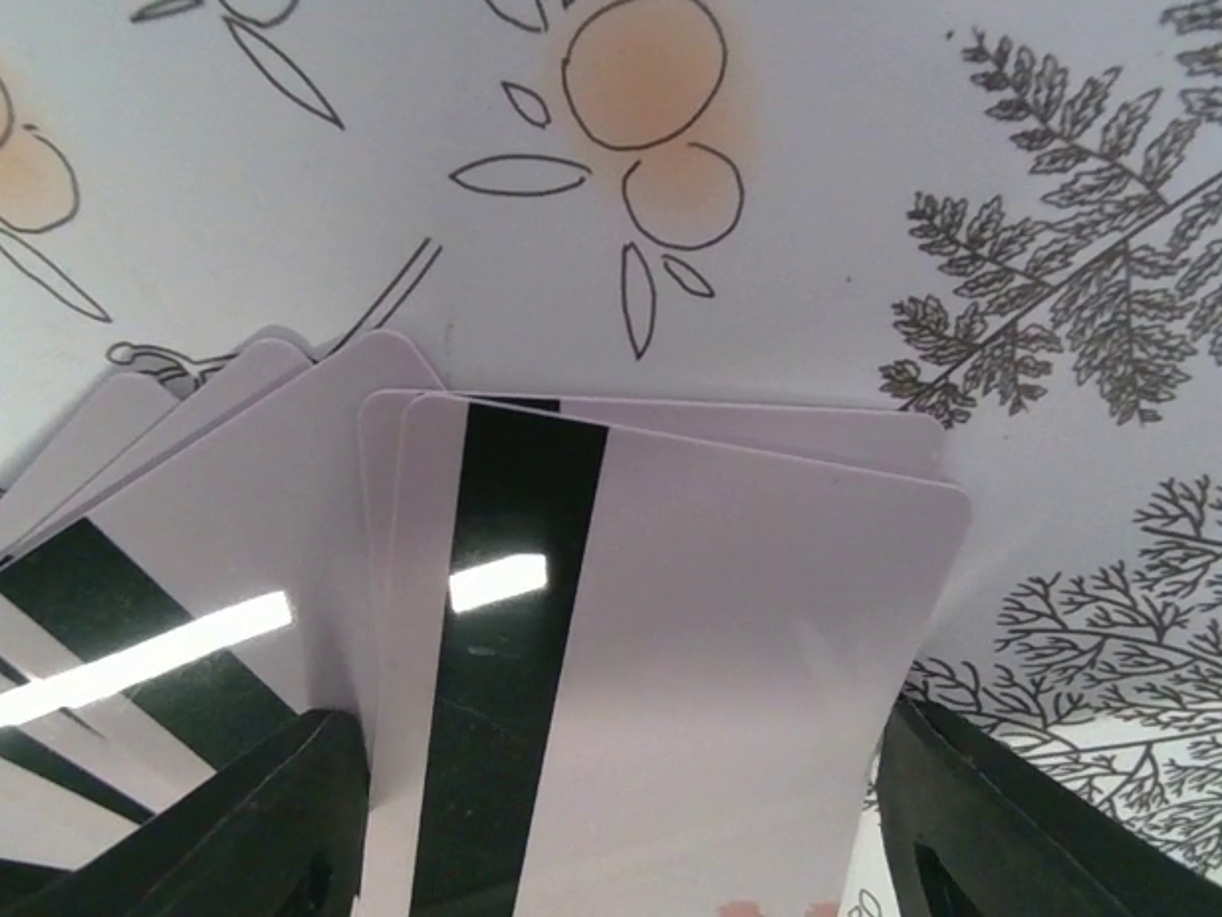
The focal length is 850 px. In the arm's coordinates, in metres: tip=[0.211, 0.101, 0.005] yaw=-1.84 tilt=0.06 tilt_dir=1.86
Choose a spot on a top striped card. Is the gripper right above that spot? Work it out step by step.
Top striped card: at (663, 642)
Where the gripper would land: (632, 744)
Error right in the image ~ 0.003 m
Error up in the image ~ 0.014 m
Image right, in the arm's axes = (cos(yaw), sin(yaw)) = (cos(-1.84), sin(-1.84)) = (-0.266, -0.964)
Image up, in the arm's axes = (-sin(yaw), cos(yaw)) = (0.964, -0.266)
Move = error right * image right + error up * image up = 0.003 * (-0.266, -0.964) + 0.014 * (0.964, -0.266) = (0.013, -0.007) m
Goal = tip + move = (0.211, 0.101) + (0.013, -0.007) = (0.224, 0.094) m
Length of the move = sqrt(0.013**2 + (-0.007)**2) = 0.015 m
Lined up (within 0.02 m)? 0.015 < 0.02, so yes
